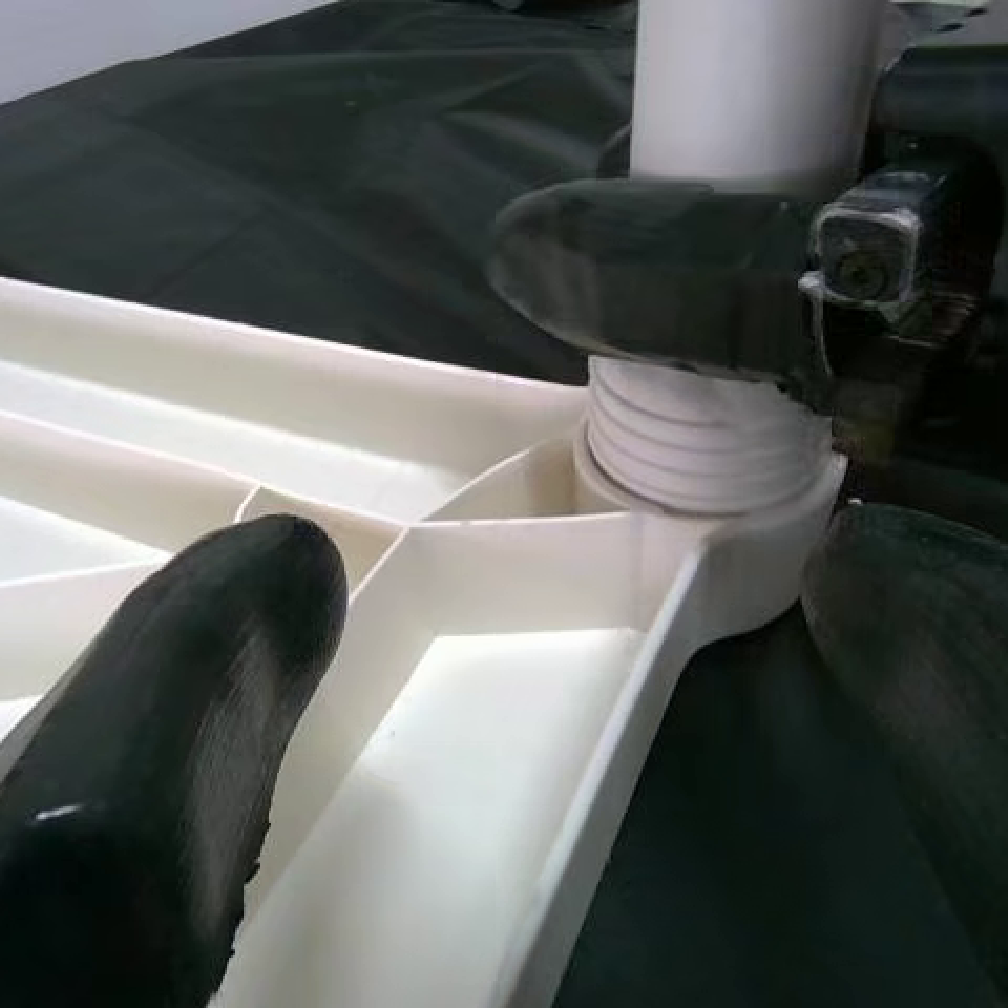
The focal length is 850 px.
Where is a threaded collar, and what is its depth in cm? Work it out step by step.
Position in the image: (696, 450)
Edges: (585, 425), (826, 464)
Size in pixels = √((826 − 585)² + (464 − 425)²) = 244 px
True size ≈ 4.2 cm
Depth = focal length × true size ÷ size in pixels = 850 × 4.2 ÷ 244 = 14.6 cm
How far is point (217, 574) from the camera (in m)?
0.08
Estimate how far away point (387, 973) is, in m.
0.12
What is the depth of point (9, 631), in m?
0.16
